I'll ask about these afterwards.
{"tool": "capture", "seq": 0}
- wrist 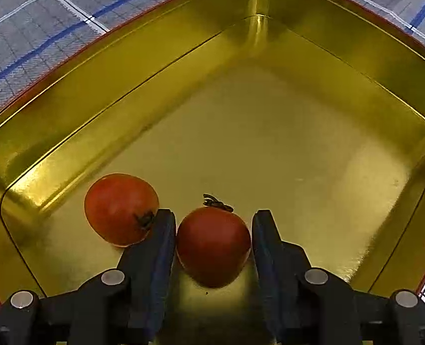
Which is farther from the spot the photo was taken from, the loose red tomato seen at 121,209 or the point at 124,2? From the camera's viewpoint, the farther of the loose red tomato seen at 121,209 and the point at 124,2 is the point at 124,2.
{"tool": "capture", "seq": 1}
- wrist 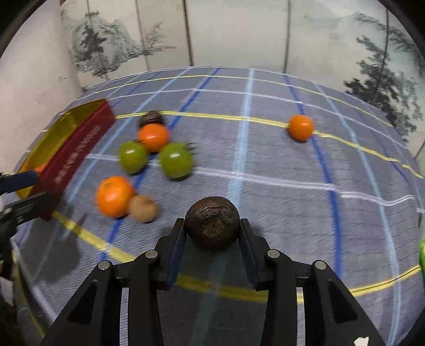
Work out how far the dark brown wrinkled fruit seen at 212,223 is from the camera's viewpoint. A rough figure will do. The image puts the dark brown wrinkled fruit seen at 212,223 at a depth of 104mm.
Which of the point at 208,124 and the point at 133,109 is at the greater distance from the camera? Seen from the camera, of the point at 208,124 and the point at 133,109 the further one is the point at 133,109.
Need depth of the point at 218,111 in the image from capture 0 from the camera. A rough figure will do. Measured from the camera, the point at 218,111 in the image from capture 0 is 176mm away.
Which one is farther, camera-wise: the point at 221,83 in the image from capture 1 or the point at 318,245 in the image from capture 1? Comparing the point at 318,245 in the image from capture 1 and the point at 221,83 in the image from capture 1, the more distant object is the point at 221,83 in the image from capture 1.
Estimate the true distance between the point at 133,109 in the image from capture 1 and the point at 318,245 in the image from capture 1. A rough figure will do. The point at 133,109 in the image from capture 1 and the point at 318,245 in the image from capture 1 sit about 366mm from each other.
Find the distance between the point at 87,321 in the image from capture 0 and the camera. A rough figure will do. From the look of it, the point at 87,321 in the image from capture 0 is 62mm from the camera.
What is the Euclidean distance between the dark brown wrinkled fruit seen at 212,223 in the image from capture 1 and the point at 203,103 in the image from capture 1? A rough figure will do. Measured point to point, the dark brown wrinkled fruit seen at 212,223 in the image from capture 1 and the point at 203,103 in the image from capture 1 are 232mm apart.
